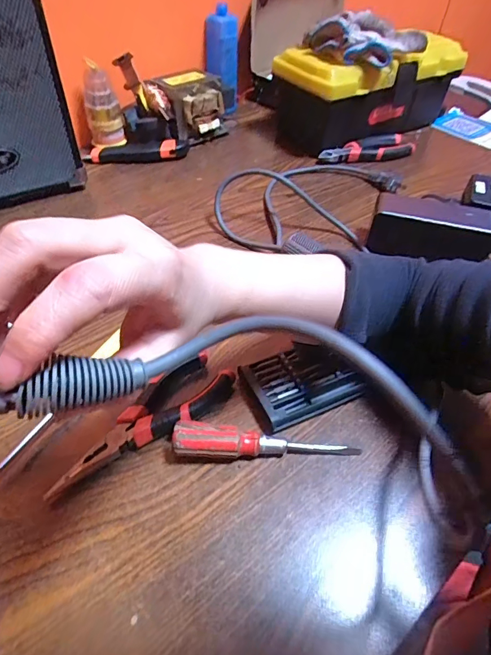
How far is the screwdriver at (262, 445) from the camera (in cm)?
31.8
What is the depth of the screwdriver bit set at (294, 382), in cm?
35.8
